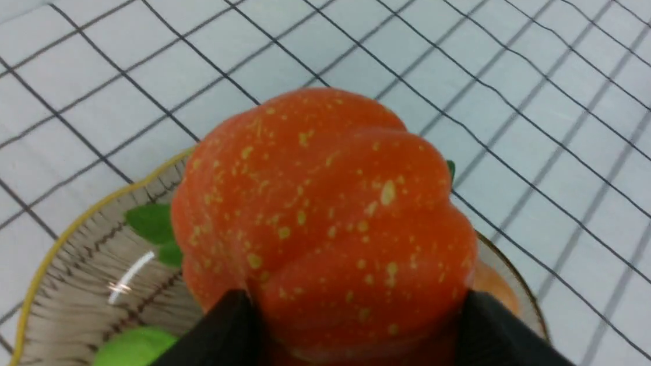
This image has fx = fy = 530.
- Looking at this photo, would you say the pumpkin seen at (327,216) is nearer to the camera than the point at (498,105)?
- yes
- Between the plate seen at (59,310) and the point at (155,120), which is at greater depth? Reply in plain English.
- The point at (155,120) is the more distant one.
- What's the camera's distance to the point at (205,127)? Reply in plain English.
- The camera is 33.4 centimetres from the point at (205,127).
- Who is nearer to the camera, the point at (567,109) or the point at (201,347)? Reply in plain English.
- The point at (201,347) is closer to the camera.
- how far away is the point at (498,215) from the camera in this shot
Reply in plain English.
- The point at (498,215) sits about 34.4 centimetres away.
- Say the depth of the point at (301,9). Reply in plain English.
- Somewhere near 40.2 centimetres.
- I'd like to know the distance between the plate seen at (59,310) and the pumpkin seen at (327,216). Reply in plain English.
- About 18.1 centimetres, straight-line.
